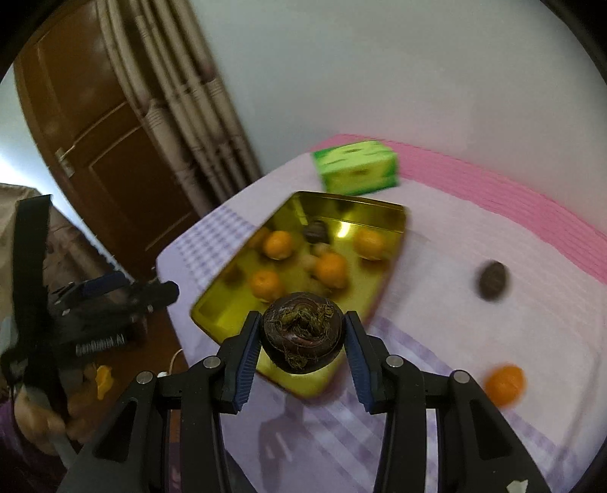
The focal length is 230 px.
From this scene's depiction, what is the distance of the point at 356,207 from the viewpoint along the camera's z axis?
30.9 centimetres

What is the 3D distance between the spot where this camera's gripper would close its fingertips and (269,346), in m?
0.03

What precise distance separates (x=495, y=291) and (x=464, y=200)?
186 mm

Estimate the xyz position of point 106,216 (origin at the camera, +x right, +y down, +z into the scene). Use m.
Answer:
(-1.073, -0.222, 0.938)

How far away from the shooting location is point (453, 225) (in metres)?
0.28

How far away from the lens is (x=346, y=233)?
0.32 m

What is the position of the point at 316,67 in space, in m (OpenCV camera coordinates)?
(0.043, -0.523, 0.487)

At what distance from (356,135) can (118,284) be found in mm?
639

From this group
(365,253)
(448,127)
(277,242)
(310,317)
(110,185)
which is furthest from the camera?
(110,185)

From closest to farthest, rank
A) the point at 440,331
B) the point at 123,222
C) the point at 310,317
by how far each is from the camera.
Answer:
the point at 310,317 → the point at 440,331 → the point at 123,222

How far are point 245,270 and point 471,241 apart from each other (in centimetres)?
30.8

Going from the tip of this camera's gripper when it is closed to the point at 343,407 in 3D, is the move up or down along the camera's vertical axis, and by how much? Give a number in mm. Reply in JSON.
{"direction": "down", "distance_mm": 100}

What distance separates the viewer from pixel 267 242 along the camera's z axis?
31.6 centimetres

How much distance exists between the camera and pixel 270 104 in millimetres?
761

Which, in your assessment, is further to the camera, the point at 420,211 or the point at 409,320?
the point at 420,211

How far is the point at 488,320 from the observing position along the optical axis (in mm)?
181

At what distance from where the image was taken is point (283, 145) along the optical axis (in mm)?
901

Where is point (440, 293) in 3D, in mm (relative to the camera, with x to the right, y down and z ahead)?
(153, 40, 222)

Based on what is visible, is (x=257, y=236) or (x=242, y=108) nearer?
(x=257, y=236)

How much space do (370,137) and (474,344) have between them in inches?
21.62

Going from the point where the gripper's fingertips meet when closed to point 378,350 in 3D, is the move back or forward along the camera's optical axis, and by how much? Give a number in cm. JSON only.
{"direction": "back", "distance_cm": 4.3}

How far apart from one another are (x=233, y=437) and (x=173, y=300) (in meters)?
0.15

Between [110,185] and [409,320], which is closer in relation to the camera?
[409,320]

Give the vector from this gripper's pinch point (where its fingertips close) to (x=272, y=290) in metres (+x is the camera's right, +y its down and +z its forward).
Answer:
(-0.035, 0.002, 0.139)

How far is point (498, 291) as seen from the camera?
18.0cm

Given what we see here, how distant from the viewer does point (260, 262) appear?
324 mm

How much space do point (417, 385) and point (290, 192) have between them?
42.5 cm
